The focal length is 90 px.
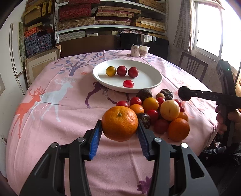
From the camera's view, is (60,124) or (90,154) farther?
(60,124)

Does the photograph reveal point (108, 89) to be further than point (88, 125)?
Yes

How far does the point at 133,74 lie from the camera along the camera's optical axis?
0.322 meters

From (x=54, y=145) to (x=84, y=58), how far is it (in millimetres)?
630

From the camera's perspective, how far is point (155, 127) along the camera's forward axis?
168 millimetres

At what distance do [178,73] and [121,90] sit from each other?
40.4 cm

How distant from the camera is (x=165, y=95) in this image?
0.251 m

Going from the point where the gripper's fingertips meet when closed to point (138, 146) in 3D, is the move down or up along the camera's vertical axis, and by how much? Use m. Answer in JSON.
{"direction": "down", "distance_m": 0.048}

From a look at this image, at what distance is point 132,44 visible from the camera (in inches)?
47.83

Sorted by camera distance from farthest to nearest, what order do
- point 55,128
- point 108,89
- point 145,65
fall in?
point 145,65 > point 108,89 > point 55,128

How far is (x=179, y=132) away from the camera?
0.134 m

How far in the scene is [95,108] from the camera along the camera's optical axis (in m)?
0.224

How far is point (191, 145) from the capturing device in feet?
0.427

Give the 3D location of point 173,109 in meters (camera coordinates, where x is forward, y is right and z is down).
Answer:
(0.151, 0.102, 0.019)

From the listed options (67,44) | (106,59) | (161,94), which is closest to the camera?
(161,94)

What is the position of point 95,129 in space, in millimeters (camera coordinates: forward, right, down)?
(91, -24, 31)

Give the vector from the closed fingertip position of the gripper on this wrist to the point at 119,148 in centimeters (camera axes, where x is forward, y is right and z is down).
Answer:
(1.3, 0.1, 5.0)

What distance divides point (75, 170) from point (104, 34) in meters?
1.552

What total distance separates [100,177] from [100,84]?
26.6 cm

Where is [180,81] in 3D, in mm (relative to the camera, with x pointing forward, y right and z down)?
(365, 290, -83)

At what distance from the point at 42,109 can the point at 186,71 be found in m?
1.229

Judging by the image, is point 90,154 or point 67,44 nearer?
point 90,154

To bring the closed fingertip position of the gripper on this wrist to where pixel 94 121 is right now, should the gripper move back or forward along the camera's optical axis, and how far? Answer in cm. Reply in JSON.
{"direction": "forward", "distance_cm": 6.1}

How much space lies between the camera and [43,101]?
0.225 meters

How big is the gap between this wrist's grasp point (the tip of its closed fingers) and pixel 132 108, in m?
0.063

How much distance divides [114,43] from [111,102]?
1.252m

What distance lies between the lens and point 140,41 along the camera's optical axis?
1222 mm
